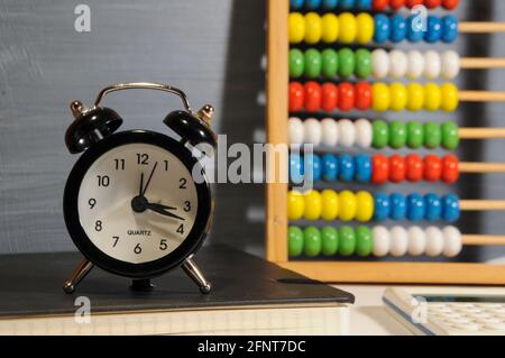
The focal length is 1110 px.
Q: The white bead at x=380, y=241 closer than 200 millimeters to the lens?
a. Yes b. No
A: b
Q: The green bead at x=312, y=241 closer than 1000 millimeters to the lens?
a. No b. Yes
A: b
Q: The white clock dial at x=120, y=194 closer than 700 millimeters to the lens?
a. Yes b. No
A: a
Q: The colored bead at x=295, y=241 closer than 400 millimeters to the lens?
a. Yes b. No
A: b
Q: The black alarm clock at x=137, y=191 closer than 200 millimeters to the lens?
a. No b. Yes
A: a
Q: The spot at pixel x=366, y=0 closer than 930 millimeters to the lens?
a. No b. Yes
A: b
